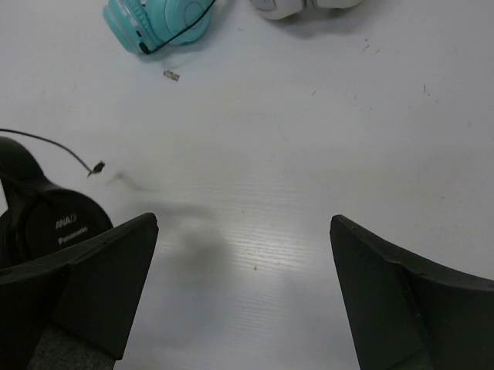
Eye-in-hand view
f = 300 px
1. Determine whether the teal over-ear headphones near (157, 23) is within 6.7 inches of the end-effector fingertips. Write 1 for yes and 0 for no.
0
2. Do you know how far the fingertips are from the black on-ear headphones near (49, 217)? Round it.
13 centimeters
